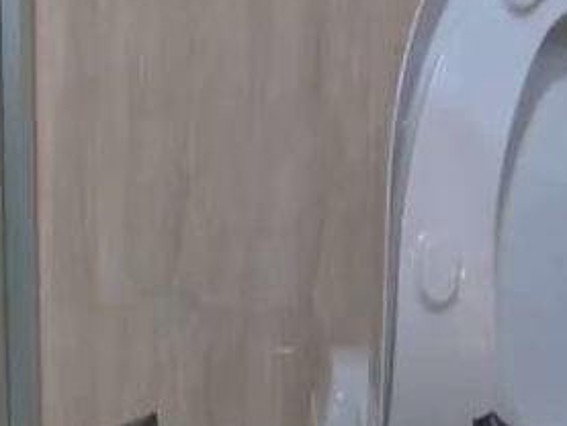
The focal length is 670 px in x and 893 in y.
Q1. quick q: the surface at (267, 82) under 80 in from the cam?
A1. Yep.

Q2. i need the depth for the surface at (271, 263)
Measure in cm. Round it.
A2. Approximately 89 cm.

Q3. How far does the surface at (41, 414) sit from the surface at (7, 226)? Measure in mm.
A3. Approximately 199 mm.

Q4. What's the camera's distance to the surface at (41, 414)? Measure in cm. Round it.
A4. Approximately 90 cm.

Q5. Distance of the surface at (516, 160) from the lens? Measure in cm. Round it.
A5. Approximately 61 cm.

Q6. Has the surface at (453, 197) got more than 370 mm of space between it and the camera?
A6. Yep.

